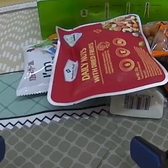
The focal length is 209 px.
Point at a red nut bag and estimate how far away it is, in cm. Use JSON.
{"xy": [106, 66], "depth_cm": 20.2}
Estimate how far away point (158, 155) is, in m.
0.096
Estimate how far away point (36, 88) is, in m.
0.232
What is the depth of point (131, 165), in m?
0.158
